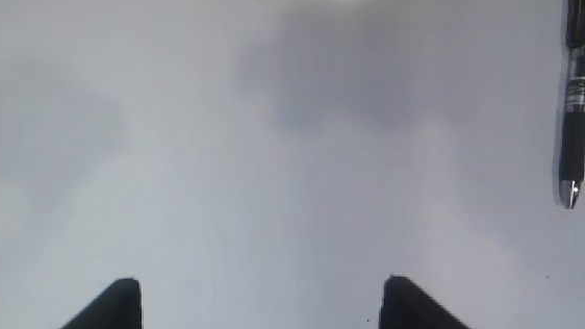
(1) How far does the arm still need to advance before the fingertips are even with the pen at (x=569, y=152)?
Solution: About 0.176 metres along the axis.
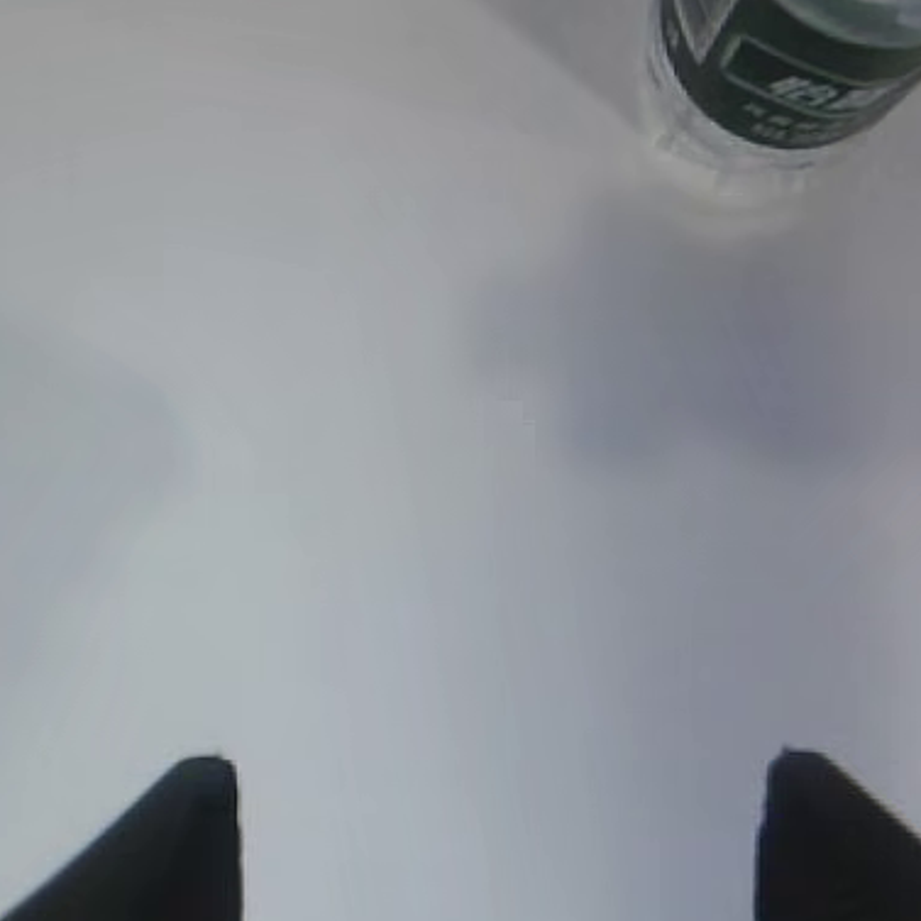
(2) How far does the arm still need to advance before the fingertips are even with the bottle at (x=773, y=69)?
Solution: About 0.133 metres along the axis.
